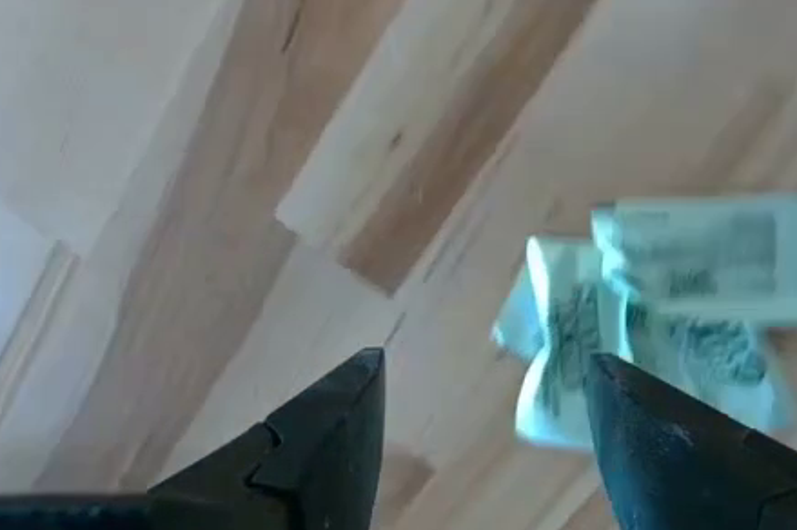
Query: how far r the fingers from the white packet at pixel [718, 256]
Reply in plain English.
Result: 9 centimeters, roughly.
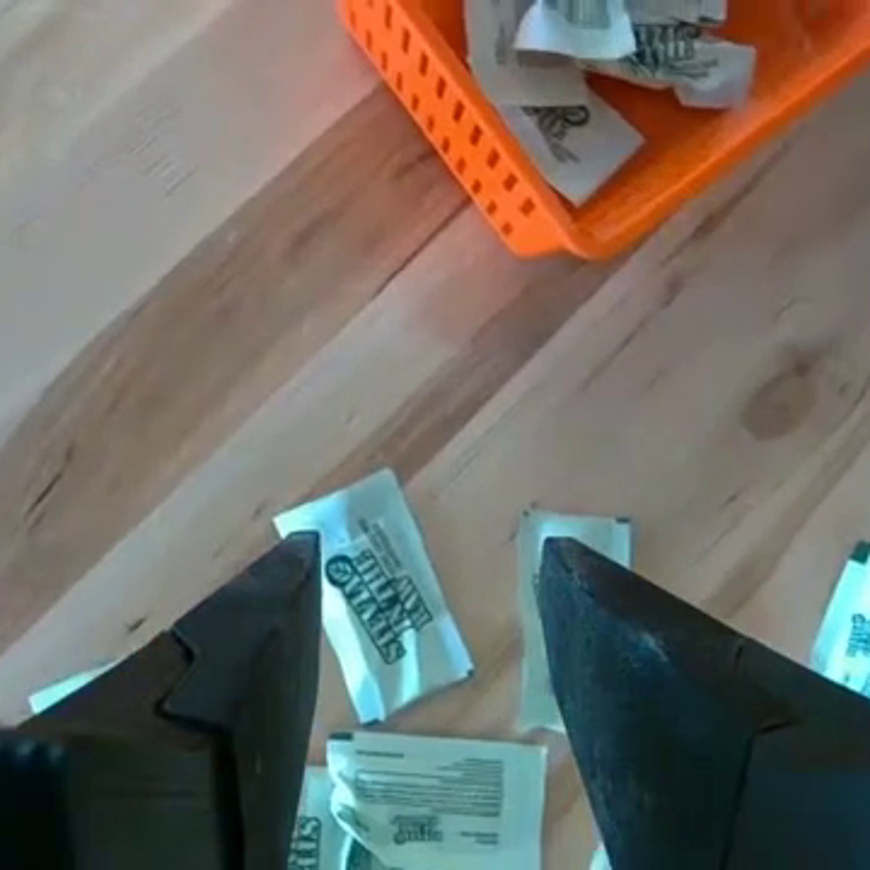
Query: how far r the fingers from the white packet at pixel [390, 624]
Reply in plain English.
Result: 11 centimeters, roughly.
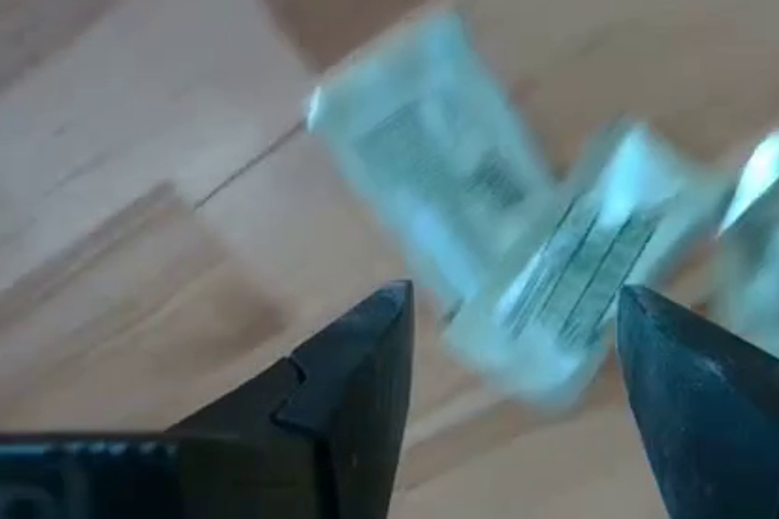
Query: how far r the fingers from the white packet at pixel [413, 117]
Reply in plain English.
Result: 5 centimeters, roughly.
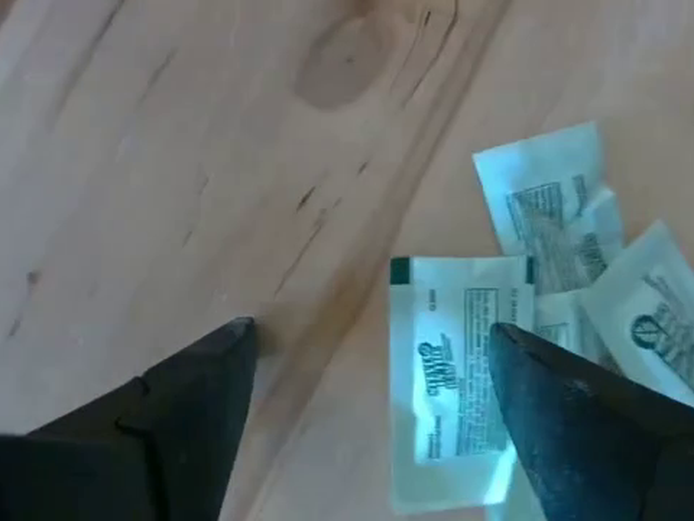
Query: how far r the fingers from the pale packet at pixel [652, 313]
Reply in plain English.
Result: 7 centimeters, roughly.
